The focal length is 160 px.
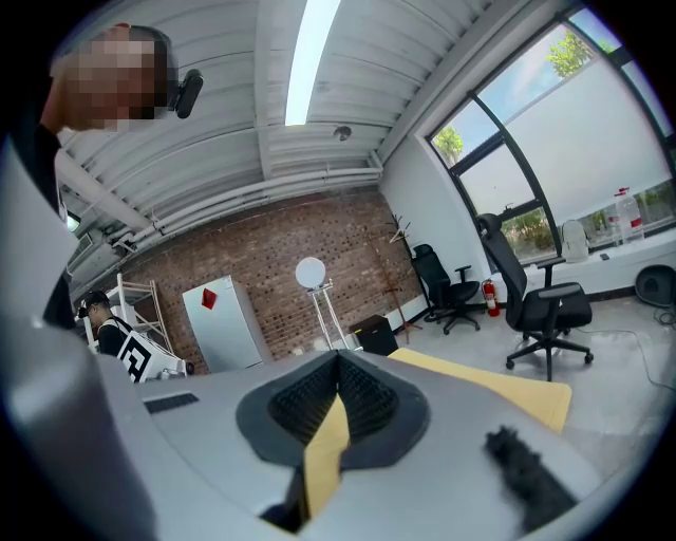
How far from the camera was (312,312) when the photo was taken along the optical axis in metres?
2.09

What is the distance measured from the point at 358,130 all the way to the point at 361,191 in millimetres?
1044

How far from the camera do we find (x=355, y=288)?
2325mm

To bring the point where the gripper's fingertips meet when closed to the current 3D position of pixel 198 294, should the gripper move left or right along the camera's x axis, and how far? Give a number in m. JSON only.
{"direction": "left", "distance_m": 1.327}

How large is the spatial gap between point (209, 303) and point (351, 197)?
2531 millimetres

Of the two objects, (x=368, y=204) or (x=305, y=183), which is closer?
(x=305, y=183)

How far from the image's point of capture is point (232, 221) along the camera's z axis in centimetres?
196.8

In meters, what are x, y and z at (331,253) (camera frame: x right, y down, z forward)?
(-0.142, -0.266, 2.311)

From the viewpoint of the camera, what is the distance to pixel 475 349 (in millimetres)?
1195

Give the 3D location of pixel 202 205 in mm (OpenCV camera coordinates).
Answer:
(-1671, -794, 1477)

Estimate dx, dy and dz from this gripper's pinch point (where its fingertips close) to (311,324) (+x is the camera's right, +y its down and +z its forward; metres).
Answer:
(-0.394, 0.671, 1.952)

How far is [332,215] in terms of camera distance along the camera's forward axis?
2428 millimetres

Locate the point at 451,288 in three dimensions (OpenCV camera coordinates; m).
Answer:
(1.504, 0.242, 1.901)

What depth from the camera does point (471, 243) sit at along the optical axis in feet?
5.62

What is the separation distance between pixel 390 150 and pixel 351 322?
9.171 ft

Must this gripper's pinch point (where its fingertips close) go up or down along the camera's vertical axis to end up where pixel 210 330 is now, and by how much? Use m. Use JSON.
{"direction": "down", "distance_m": 0.489}

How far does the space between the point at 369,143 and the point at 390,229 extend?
4.972 feet

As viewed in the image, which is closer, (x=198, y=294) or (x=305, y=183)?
(x=198, y=294)

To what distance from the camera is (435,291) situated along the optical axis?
1.85 m

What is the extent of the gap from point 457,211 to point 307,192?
2192mm

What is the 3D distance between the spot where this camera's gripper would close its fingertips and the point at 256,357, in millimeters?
1579

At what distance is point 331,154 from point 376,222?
134.0cm

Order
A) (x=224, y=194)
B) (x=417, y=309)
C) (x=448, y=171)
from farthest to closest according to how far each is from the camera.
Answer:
(x=417, y=309) → (x=448, y=171) → (x=224, y=194)

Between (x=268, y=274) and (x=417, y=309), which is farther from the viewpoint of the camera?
(x=417, y=309)

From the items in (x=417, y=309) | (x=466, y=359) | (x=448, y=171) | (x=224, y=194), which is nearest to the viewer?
(x=466, y=359)

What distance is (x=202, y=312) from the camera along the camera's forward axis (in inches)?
46.10

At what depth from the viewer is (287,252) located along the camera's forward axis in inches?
83.84
